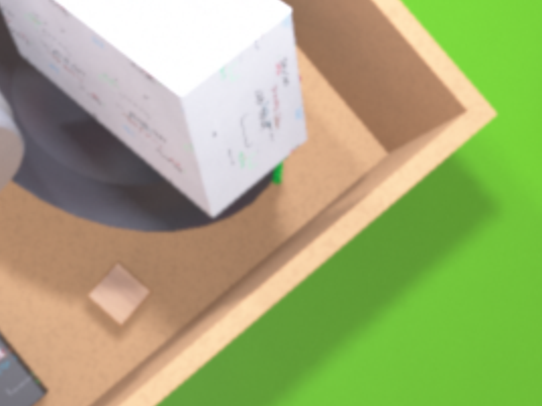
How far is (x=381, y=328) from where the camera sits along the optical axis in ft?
2.368

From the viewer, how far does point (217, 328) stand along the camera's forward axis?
21.13 inches

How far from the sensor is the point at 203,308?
27.68 inches

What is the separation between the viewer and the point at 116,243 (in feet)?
2.292

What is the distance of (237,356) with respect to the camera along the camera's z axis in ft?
2.318

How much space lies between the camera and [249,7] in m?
0.457
